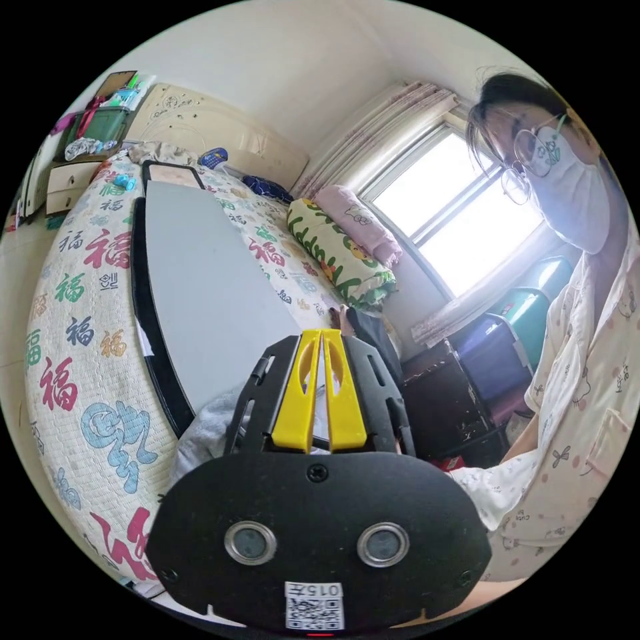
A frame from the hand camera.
Between point <277, 228> and point <329, 182>, how much farther out is the latter in m? A rough figure will do.
Around 0.5 m.

How far away from the viewer does point <273, 170> sit in m? A rough figure will do.
Around 2.0 m.

how far point <277, 228> from point <423, 379>
[m] A rough figure will do.
Around 1.7 m.

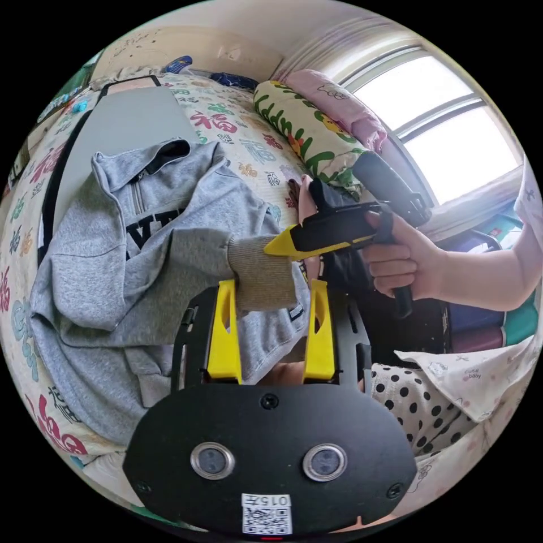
How far away from the viewer does point <347, 279> sit in m? A rough figure will do.
Around 0.6 m.

how far point <261, 373> from point <217, 138>
[m] A rough figure will do.
Around 0.9 m.

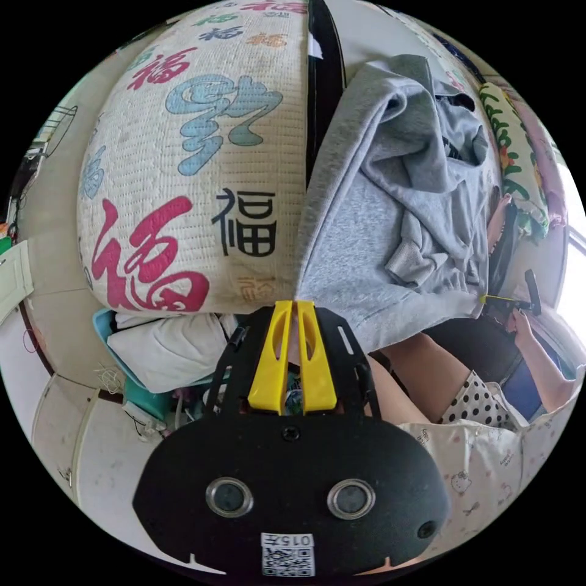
How far away from the viewer does point <188, 320> sit in m? A rough figure will do.
Around 0.5 m.

how far point <188, 320> from point <155, 202>
[m] A rough figure will do.
Around 0.4 m.

